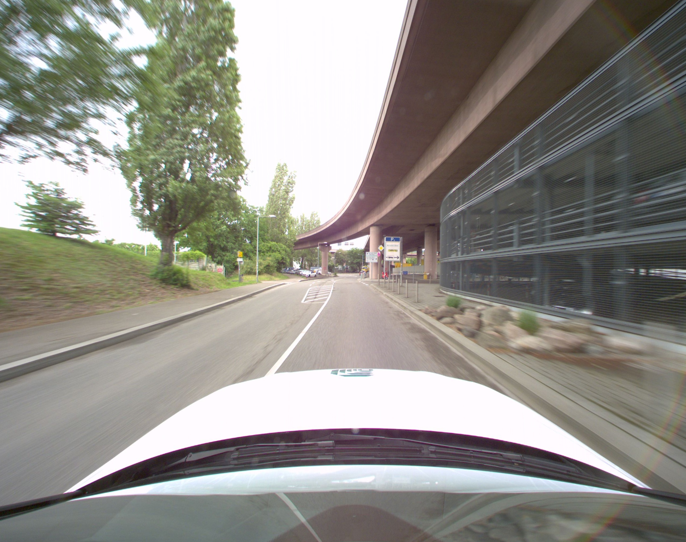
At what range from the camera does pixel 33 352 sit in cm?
481

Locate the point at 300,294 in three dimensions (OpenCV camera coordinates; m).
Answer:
(-2.82, 1.54, 17.43)

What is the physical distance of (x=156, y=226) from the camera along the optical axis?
662 inches

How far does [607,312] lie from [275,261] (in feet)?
143

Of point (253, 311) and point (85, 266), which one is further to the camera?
point (85, 266)

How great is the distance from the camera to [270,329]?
7.05m

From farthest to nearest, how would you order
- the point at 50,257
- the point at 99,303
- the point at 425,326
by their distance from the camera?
the point at 50,257 > the point at 99,303 > the point at 425,326

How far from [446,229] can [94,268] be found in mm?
19338

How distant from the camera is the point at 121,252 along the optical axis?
17.9 m

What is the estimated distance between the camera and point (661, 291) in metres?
4.60

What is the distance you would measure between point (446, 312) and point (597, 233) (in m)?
3.95

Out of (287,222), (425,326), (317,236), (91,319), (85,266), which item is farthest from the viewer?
(317,236)

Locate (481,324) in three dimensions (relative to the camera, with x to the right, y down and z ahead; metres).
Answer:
(3.43, 1.29, 6.31)

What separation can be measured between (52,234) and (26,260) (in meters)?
5.67

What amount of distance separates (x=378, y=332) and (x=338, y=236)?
201 ft

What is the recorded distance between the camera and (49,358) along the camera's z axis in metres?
4.53

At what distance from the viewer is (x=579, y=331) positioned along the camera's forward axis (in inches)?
208

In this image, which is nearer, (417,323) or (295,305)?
(417,323)

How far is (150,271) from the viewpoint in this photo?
17556 millimetres

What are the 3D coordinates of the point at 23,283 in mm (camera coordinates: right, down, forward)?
(-11612, 436, 9762)

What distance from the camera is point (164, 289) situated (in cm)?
1589

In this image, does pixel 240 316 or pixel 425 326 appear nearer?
pixel 425 326

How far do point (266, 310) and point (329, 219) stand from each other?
167 feet
